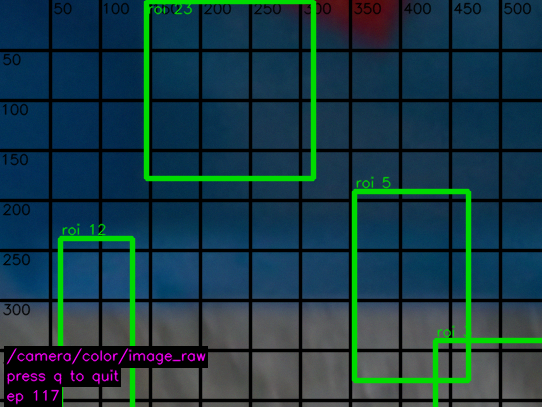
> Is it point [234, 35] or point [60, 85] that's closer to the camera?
point [60, 85]
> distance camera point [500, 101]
191 mm
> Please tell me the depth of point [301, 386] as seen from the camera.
200 mm
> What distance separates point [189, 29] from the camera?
211 mm
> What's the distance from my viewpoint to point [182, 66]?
210 mm
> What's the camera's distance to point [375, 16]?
186 mm
